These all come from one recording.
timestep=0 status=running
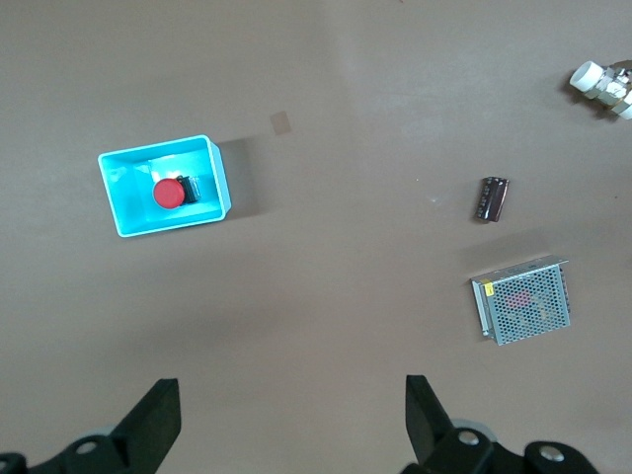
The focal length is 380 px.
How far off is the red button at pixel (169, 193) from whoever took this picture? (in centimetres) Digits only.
47.8
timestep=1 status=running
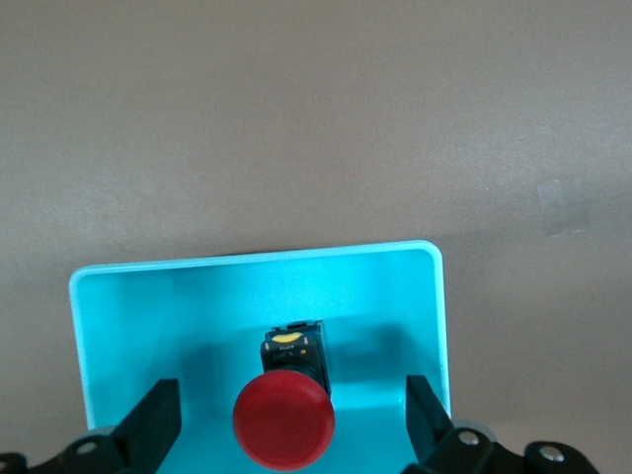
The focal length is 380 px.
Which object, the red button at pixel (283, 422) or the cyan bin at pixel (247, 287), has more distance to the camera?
cyan bin
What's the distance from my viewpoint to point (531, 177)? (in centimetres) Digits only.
20.6
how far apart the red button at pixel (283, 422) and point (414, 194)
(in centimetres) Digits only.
13.2
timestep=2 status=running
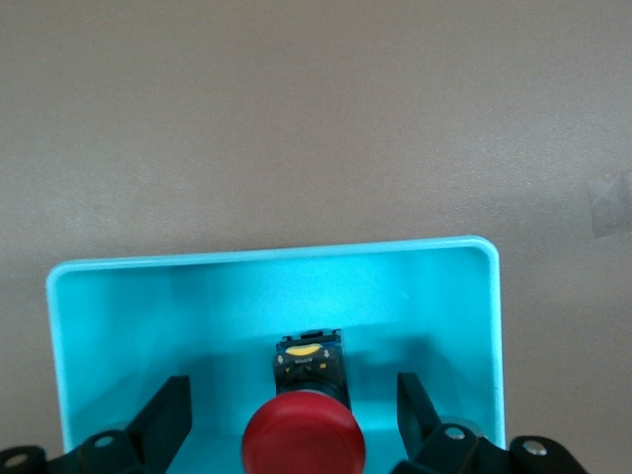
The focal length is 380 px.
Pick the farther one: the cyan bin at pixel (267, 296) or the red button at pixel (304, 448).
cyan bin
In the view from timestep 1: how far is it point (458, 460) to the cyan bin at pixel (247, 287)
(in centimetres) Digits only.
14.5
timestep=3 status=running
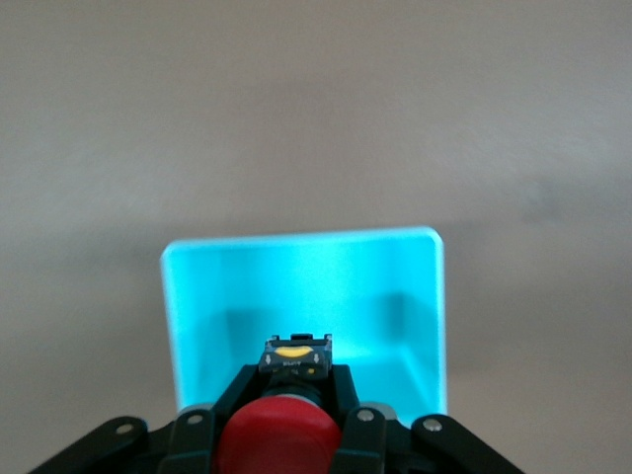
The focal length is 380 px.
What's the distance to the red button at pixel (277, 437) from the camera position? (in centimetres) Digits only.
11.0
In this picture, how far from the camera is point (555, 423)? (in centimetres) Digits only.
27.9
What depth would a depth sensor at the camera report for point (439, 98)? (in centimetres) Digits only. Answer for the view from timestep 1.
20.5
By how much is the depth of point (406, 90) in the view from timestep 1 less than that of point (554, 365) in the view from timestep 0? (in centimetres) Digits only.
40.0
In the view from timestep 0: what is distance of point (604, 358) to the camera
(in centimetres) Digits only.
60.4
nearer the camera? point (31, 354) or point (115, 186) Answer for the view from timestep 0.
point (115, 186)
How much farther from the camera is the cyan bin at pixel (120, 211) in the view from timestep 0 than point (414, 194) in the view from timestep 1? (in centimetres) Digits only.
29.3
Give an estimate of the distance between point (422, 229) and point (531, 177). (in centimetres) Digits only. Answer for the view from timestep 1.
6.5
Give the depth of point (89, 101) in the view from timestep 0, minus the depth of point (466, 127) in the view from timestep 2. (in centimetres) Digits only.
35.0
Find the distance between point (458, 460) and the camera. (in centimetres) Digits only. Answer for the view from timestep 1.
9.5
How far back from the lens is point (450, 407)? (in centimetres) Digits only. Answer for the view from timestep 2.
16.2
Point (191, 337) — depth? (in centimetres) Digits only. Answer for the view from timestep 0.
59.5
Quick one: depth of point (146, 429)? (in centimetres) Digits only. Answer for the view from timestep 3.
11.1
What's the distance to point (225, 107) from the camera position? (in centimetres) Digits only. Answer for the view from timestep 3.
25.6
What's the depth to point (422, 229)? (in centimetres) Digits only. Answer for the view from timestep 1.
21.0
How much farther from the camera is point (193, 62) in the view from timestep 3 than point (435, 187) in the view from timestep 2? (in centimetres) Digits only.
7.0
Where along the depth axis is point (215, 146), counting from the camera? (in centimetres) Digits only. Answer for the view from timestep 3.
26.0
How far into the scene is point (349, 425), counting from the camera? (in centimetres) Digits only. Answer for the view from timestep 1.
20.5
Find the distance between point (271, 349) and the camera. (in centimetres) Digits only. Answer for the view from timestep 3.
16.0
